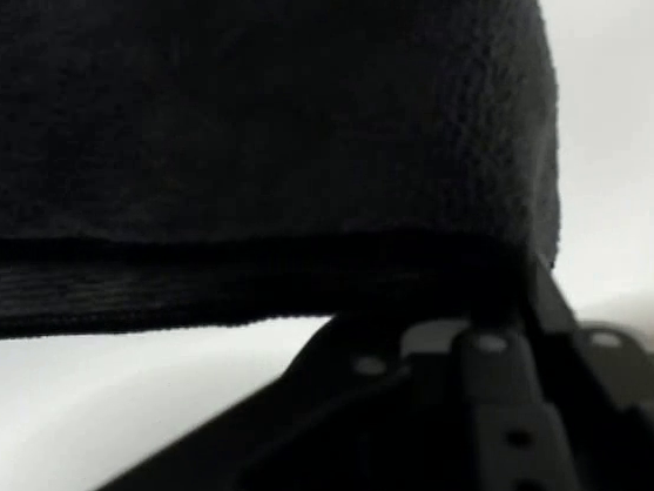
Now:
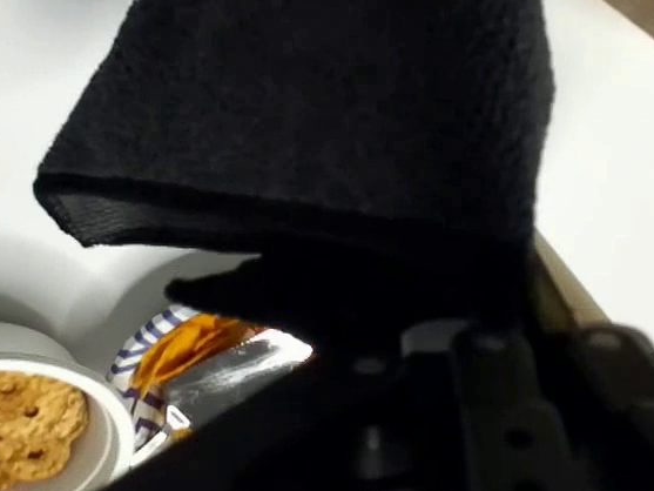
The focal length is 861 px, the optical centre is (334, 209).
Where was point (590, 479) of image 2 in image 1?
on the gripper
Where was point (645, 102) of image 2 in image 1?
out of view
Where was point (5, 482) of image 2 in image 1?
out of view
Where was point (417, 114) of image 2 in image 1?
moved
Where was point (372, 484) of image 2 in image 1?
on the gripper
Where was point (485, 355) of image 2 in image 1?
on the gripper
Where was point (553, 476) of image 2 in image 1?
on the gripper
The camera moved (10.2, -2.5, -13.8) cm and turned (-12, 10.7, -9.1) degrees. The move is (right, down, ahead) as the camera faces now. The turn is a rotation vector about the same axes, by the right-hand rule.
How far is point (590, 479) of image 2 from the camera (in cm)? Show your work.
Same point in image 1: it moves with the camera, so can't triangulate
Depth ≈ 11.1 cm
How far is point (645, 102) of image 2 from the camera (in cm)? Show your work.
Same point in image 1: out of view, so can't triangulate
Depth ≈ 52.2 cm
